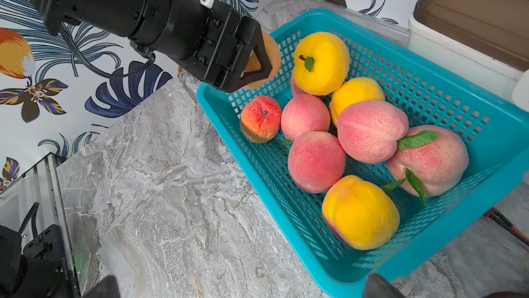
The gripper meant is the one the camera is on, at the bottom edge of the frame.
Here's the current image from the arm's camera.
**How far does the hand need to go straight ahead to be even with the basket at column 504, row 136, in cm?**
approximately 17.6 cm

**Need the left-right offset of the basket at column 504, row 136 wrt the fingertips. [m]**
right 0.270 m

